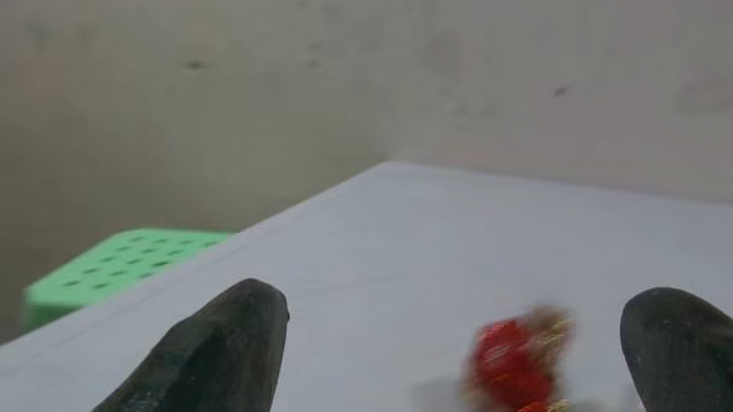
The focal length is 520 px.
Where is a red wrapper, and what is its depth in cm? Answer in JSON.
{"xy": [521, 389], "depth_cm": 23.2}
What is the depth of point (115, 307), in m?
0.34
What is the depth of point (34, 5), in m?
0.90
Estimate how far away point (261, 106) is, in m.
0.84
